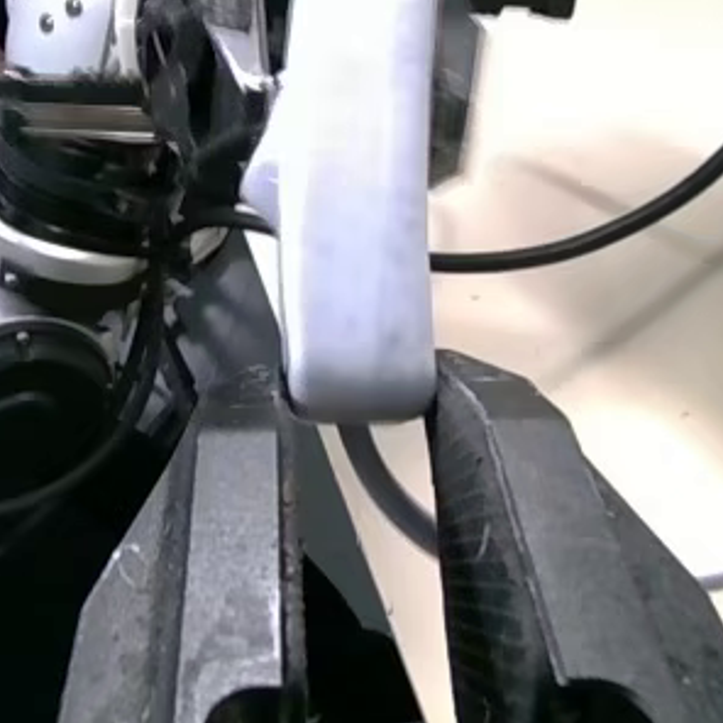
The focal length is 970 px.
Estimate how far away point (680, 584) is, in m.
0.067
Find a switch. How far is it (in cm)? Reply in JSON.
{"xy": [357, 123], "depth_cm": 8.9}
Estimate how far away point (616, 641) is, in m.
0.062
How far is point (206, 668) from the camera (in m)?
0.060
